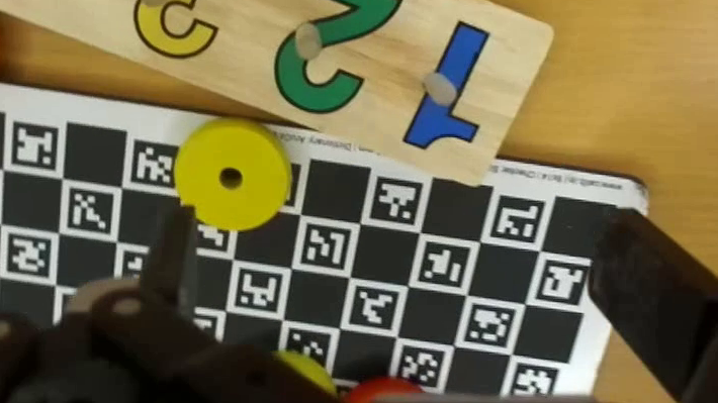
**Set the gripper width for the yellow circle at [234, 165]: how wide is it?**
About 3.6 cm.

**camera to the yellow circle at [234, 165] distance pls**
23.1 cm, roughly.

